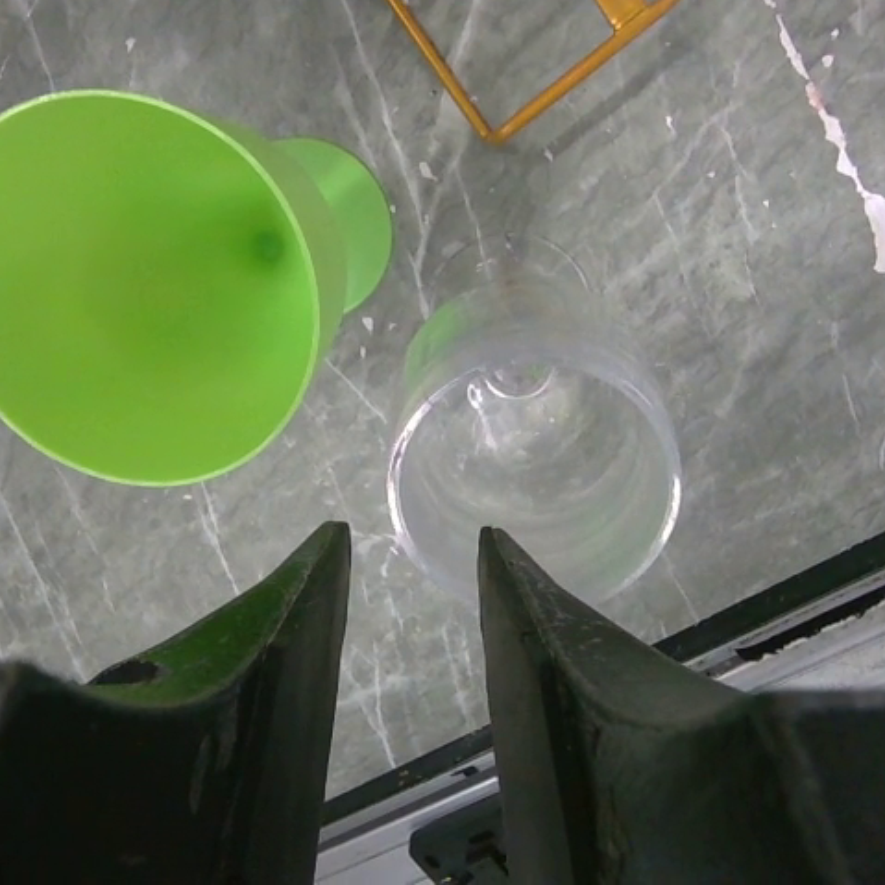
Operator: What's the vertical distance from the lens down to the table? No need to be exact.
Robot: The camera is at 31 centimeters.
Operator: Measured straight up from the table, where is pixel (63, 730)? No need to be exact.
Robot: It's 28 centimeters up.
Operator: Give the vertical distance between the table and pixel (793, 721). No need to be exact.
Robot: Its height is 28 centimeters.
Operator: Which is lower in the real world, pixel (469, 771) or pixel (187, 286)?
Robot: Pixel (469, 771) is lower.
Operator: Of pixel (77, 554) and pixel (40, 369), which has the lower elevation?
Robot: It's pixel (77, 554).
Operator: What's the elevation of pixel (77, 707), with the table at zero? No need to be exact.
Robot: Its height is 28 centimeters.
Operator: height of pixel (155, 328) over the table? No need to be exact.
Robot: It's 10 centimeters up.
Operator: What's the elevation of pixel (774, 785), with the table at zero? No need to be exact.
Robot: It's 28 centimeters up.
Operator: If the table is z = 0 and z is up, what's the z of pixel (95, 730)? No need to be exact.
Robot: Its height is 28 centimeters.
